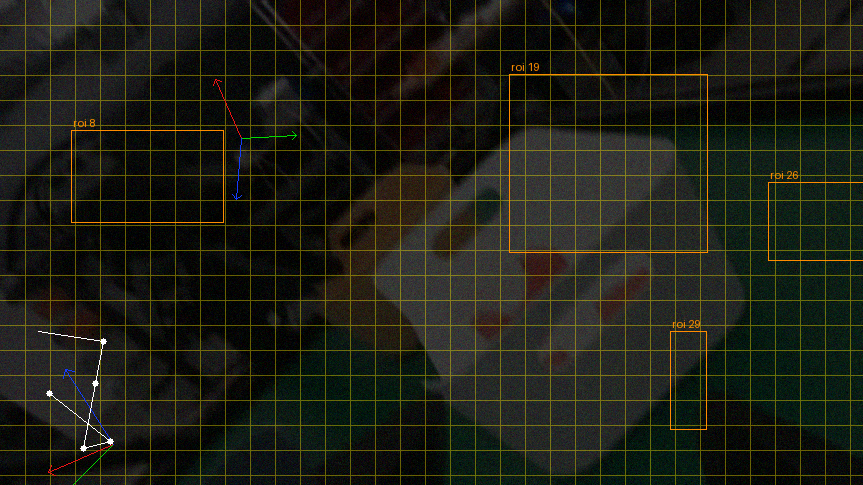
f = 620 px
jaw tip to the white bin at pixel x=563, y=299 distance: 12.1cm
